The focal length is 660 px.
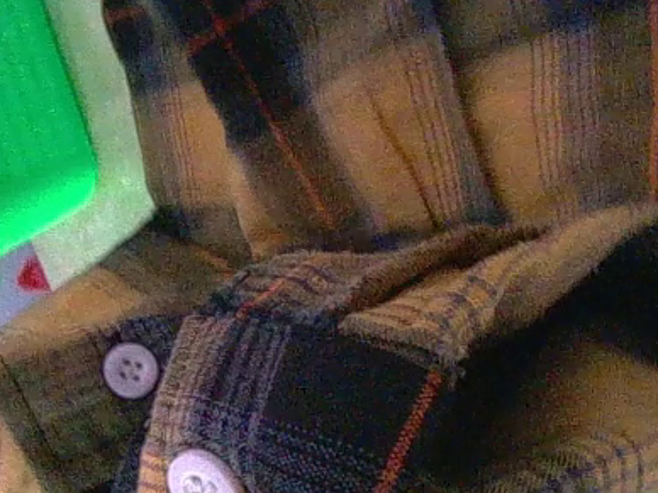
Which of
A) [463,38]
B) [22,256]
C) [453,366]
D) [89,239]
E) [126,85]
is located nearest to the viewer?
[453,366]

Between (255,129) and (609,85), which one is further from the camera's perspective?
(255,129)

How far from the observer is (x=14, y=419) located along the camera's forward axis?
19.8cm

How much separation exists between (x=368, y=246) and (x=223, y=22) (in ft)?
0.310

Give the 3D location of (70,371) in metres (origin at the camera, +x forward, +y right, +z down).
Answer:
(0.209, -0.085, 0.041)

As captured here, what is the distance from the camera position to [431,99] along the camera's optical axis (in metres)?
0.202

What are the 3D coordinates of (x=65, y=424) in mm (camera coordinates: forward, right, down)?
(204, -85, 57)

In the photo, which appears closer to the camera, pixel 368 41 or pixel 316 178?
pixel 368 41

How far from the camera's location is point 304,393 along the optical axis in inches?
3.49

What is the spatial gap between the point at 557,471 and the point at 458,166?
115 mm

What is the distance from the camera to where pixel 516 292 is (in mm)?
111

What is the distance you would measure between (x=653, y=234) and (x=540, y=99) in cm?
4.6

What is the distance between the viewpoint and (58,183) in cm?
39.4

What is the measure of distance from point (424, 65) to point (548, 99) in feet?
0.129

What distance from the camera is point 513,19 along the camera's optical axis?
18.2 centimetres

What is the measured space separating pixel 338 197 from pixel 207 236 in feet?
0.320

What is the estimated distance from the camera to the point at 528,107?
18.3cm

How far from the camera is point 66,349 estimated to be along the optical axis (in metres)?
0.211

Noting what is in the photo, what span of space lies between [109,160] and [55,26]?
85 mm

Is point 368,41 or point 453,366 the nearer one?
point 453,366

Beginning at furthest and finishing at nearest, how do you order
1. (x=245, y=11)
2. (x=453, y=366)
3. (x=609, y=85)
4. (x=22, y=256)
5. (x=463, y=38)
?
(x=22, y=256) → (x=245, y=11) → (x=463, y=38) → (x=609, y=85) → (x=453, y=366)

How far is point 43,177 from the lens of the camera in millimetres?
384

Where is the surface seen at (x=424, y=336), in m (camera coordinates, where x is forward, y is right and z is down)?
(0.088, 0.013, 0.012)
